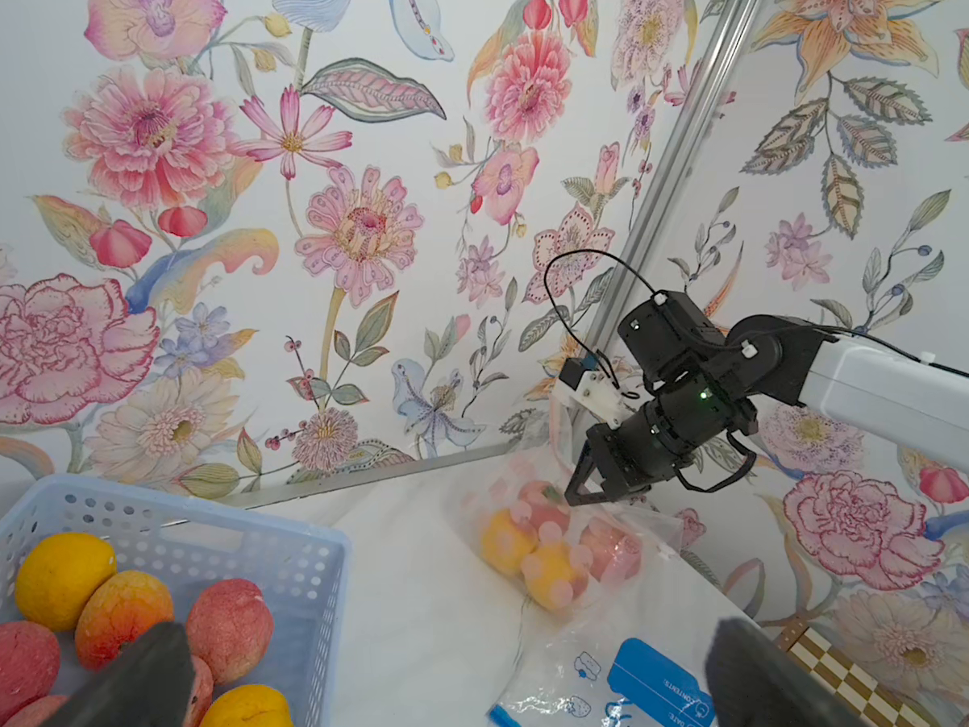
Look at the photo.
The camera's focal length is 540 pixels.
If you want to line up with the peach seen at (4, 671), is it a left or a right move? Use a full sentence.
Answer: Measured against the claw, the peach seen at (4, 671) lies left.
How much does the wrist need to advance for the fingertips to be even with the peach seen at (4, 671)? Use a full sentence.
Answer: Depth-wise, along the approach, the peach seen at (4, 671) lies in front of the fingers by 148 mm.
